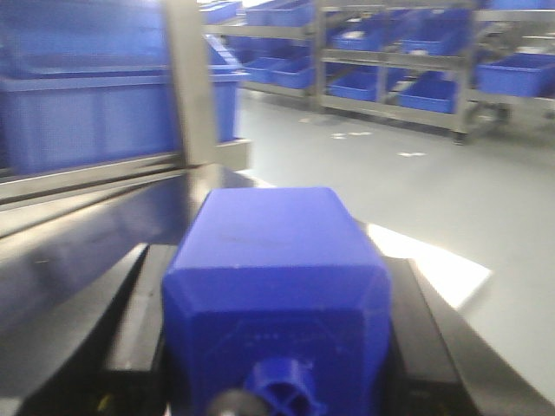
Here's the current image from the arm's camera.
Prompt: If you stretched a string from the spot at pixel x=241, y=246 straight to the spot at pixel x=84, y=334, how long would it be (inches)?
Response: ~1.3 inches

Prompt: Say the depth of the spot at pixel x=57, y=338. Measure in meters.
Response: ~0.074 meters

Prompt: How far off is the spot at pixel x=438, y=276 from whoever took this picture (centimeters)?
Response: ~51.9 centimeters

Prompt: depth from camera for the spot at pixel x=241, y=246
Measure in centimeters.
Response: ~8.7 centimeters

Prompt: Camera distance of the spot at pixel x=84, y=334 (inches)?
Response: ~2.9 inches

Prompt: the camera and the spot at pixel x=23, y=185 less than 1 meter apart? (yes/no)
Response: Yes

